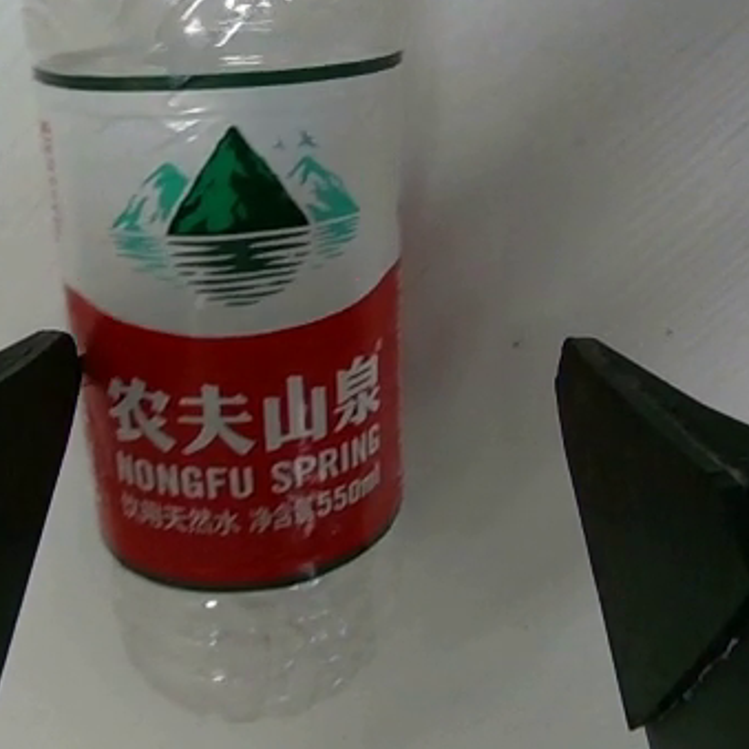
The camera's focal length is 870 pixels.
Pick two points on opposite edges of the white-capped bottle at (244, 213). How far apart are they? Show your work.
Physical span ≈ 5.6 cm
Edge pixels: (56, 220), (396, 209)
Span in pixels = √((396 - 56)² + (220 - 209)²) = 340 px
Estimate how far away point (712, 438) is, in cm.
9.4
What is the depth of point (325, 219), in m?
0.134
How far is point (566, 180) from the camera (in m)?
0.190
